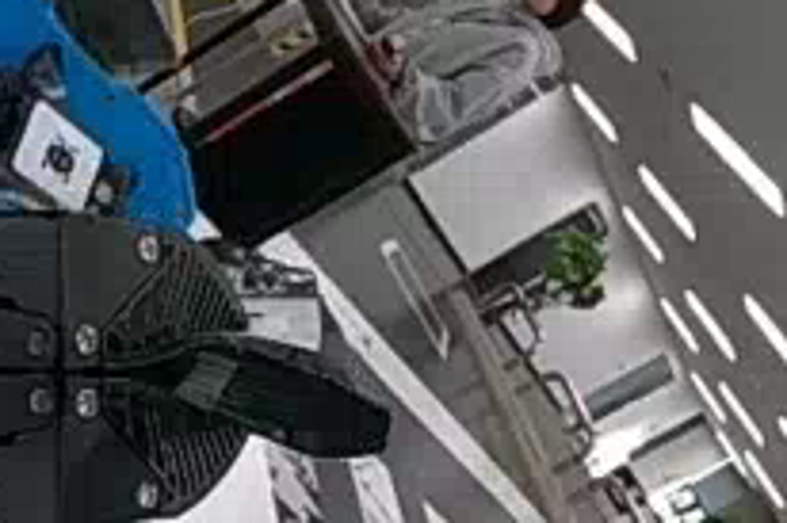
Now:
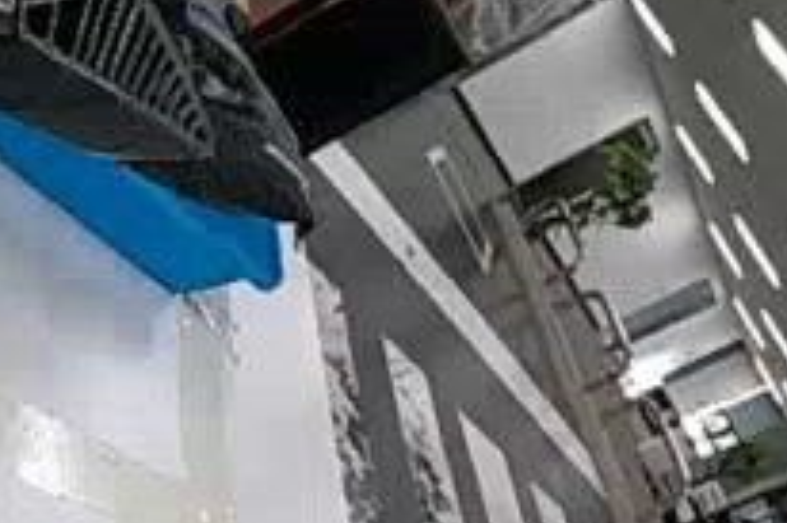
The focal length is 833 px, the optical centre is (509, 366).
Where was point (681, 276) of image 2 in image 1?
[639, 353]
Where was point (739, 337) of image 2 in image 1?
[699, 411]
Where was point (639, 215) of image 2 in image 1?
[593, 296]
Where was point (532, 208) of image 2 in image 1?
[487, 294]
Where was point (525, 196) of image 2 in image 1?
[479, 283]
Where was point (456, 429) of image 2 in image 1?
[421, 520]
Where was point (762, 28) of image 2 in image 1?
[699, 111]
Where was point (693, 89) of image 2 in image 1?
[637, 173]
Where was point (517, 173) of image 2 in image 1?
[470, 261]
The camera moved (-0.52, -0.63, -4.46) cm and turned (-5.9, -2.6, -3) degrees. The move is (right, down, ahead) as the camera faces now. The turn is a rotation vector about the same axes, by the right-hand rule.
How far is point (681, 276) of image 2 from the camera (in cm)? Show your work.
In image 1: (639, 353)
Lens distortion: small
Corrected for the turn = (639, 353) rotated by (5.9, 2.6, 3) degrees = (682, 274)
Shift in y = 274 - 276 = -2 px, too small to triangulate
Depth ≈ 858.8 cm
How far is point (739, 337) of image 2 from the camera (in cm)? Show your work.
In image 1: (699, 411)
Lens distortion: small
Corrected for the turn = (699, 411) rotated by (5.9, 2.6, 3) degrees = (739, 336)
Shift in y = 336 - 337 = -1 px, too small to triangulate
Depth ≈ 865.8 cm
